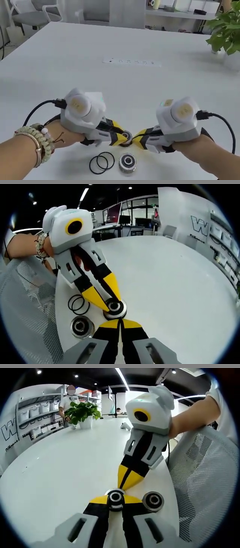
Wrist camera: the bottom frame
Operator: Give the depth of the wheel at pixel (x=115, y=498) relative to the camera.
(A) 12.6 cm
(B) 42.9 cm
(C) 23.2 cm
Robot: A
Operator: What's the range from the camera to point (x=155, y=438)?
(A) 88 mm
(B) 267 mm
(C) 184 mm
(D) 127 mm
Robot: D
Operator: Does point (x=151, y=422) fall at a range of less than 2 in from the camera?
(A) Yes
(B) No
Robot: B
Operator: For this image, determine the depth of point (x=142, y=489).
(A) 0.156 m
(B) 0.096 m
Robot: A
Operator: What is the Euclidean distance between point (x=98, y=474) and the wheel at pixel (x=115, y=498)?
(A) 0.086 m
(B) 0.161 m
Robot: A
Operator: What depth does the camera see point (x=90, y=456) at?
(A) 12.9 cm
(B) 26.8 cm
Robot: B
